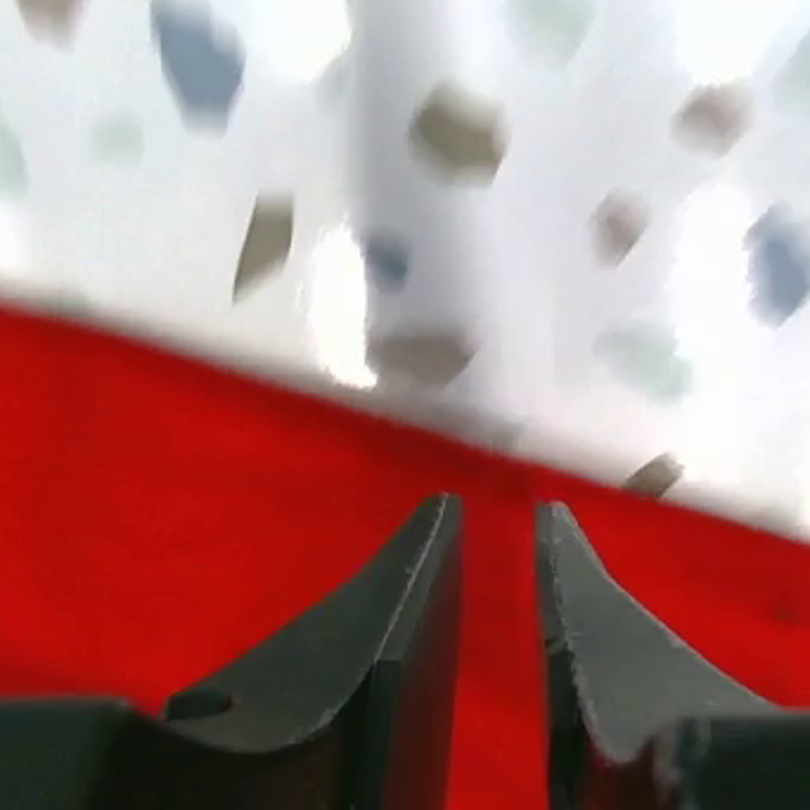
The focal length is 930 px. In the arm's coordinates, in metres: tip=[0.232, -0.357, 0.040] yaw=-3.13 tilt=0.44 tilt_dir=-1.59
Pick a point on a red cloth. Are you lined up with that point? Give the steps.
Red cloth: at (27, 508)
Where the gripper would land: (498, 433)
Error right in the picture ≈ -0.087 m
Error up in the picture ≈ -0.012 m
Picture right, in the arm's axes = (cos(yaw), sin(yaw)) = (cos(-3.13), sin(-3.13)) = (-1.000, -0.012)
Picture up, in the arm's axes = (-sin(yaw), cos(yaw)) = (0.012, -1.000)
Move = error right × picture right + error up × picture up = -0.087 × (-1.000, -0.012) + (-0.012) × (0.012, -1.000) = (0.087, 0.013) m
Goal = tip + move = (0.232, -0.357) + (0.087, 0.013) = (0.319, -0.344) m
Length of the move = √(0.087² + 0.013²) = 0.088 m
Lined up (within 0.02 m)? 0.088 ≥ 0.02, so no
